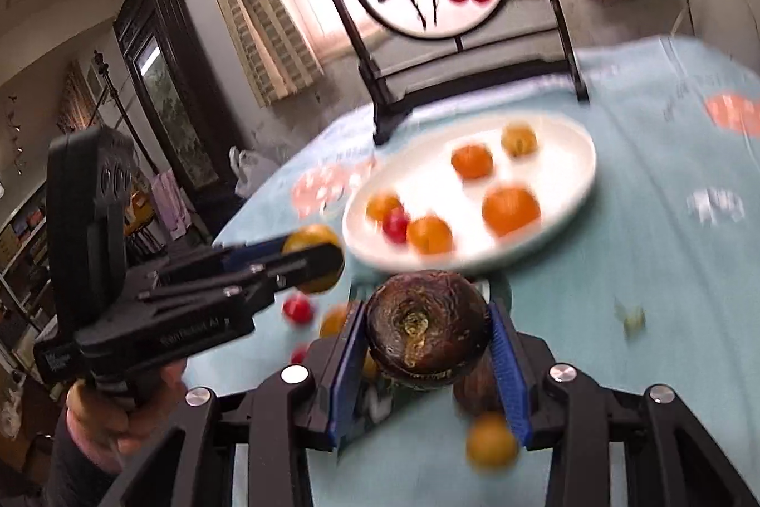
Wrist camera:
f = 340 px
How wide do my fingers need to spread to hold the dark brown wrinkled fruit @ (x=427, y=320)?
1.5 inches
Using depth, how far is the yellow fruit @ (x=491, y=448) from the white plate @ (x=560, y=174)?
9.9 inches
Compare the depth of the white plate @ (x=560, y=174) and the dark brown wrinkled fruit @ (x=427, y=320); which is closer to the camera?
the dark brown wrinkled fruit
